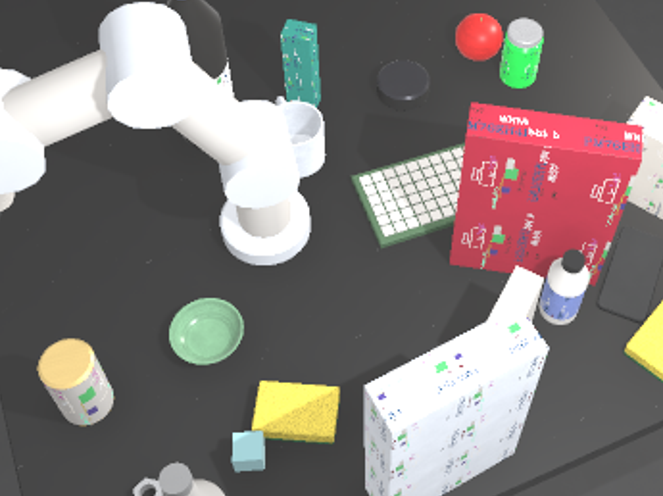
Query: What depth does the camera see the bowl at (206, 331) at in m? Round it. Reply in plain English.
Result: From the lens, the bowl at (206, 331) is about 1.4 m away.
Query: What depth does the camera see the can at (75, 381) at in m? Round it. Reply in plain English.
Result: From the lens, the can at (75, 381) is about 1.2 m away.
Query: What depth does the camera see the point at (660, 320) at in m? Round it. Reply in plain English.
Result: From the lens, the point at (660, 320) is about 1.4 m away.
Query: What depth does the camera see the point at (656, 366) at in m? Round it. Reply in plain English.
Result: From the lens, the point at (656, 366) is about 1.3 m away.
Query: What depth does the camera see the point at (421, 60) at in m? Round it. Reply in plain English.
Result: From the lens, the point at (421, 60) is about 1.7 m away.
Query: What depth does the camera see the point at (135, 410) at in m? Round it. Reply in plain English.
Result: From the lens, the point at (135, 410) is about 1.3 m away.
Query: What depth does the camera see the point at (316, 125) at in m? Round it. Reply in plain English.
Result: As far as I can tell, the point at (316, 125) is 1.5 m from the camera.
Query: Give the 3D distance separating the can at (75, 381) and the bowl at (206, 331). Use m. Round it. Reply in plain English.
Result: Measured point to point, the can at (75, 381) and the bowl at (206, 331) are 0.2 m apart.
